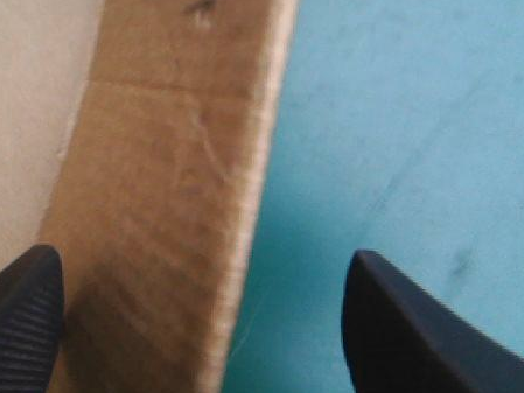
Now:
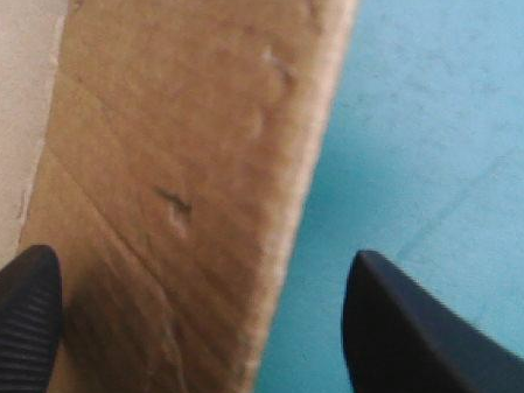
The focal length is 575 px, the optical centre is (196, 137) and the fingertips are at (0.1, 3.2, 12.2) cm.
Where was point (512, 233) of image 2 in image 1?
[497, 155]
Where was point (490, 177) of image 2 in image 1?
[470, 101]
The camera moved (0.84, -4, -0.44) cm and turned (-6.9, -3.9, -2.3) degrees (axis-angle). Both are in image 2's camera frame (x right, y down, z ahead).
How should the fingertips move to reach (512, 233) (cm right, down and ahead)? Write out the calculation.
In image 1: (497, 155)
Lens distortion: small
Corrected for the turn = (497, 155) rotated by (6.9, 3.9, 2.3) degrees = (550, 98)
Shift in y = 98 - 233 = -135 px
Pixels from centre = 98 - 137 = -39 px
Depth = (focal length × move down - pixels from centre × move ahead) / shift = (575 × (-4) - (-39) × (-0.44)) / (-135) = (-2300 - 17.16) / (-135) = -2317.16 / (-135) = 17.2 cm
Right of the camera ≈ 9.3 cm
Down from the camera ≈ 2.9 cm
From the fingertips = (right, down, depth) - fingertips = (9.3, 2.9, 17.2) - (0.1, 3.2, 12.2) = (9.2, -0.3, 5.0) cm
Between the fingers? no
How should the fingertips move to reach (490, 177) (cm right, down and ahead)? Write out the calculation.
In image 1: (470, 101)
Lens distortion: small
Corrected for the turn = (470, 101) rotated by (6.9, 3.9, 2.3) degrees = (527, 40)
Shift in y = 40 - 177 = -137 px
Pixels from centre = 40 - 137 = -97 px
Depth = (focal length × move down - pixels from centre × move ahead) / shift = (575 × (-4) - (-97) × (-0.44)) / (-137) = (-2300 - 42.68) / (-137) = -2342.68 / (-137) = 17.1 cm
Right of the camera = (x - centre x) × depth / focal length = (490 - 196) × 17.1 / 575 = 8.7 cm
Down from the camera = (y - centre y) × depth / focal length = (177 - 137) × 17.1 / 575 = 1.2 cm
From the fingertips = (right, down, depth) - fingertips = (8.7, 1.2, 17.1) - (0.1, 3.2, 12.2) = (8.6, -2.0, 4.9) cm
Between the fingers? no
